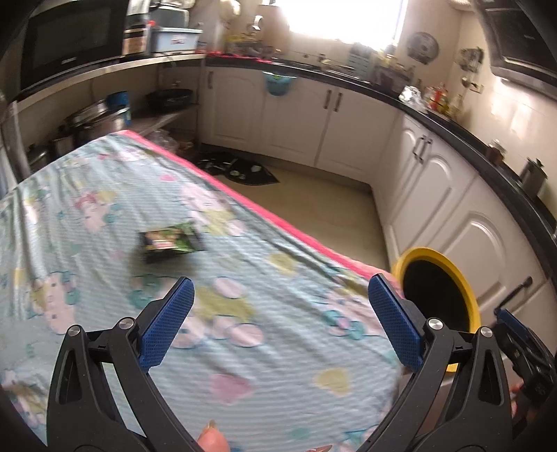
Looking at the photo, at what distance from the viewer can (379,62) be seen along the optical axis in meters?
1.21

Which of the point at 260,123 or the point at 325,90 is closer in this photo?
the point at 325,90

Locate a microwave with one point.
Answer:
[69,45]

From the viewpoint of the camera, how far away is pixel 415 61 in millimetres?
1115

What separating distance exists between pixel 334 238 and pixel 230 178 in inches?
29.49

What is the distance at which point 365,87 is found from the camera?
1.01 m

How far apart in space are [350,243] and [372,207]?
42.5 centimetres

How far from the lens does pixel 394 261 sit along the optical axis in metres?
0.87

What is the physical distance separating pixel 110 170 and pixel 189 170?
0.17 meters

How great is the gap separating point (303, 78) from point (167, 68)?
0.94 m

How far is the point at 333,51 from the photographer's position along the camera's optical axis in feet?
4.19

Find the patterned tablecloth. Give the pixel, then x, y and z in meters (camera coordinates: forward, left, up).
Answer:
(243, 313), at (0.200, 0.035, -0.093)

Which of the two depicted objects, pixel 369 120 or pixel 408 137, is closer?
pixel 408 137

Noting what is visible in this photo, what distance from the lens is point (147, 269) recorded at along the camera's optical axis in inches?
8.09

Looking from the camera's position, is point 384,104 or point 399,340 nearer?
point 399,340

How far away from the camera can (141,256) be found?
8.40 inches

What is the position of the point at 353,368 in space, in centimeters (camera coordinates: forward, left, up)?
(17.0, -7.6, -14.9)

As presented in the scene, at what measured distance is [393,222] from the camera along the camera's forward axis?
0.98 m

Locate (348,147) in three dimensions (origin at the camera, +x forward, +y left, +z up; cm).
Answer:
(129.6, -46.2, 48.1)
